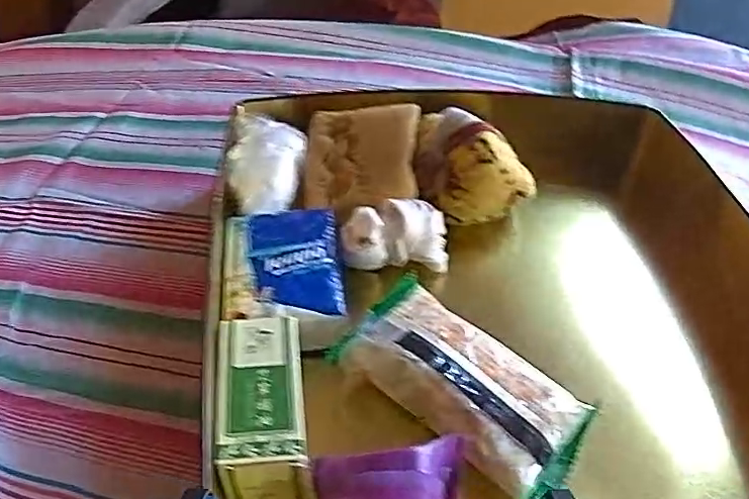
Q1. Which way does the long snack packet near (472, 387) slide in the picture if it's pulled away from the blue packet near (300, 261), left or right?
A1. right

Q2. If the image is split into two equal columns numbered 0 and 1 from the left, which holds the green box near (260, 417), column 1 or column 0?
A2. column 0

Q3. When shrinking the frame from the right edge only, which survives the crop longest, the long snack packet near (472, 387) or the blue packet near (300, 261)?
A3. the blue packet

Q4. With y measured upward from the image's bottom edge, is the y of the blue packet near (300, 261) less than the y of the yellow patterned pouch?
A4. yes

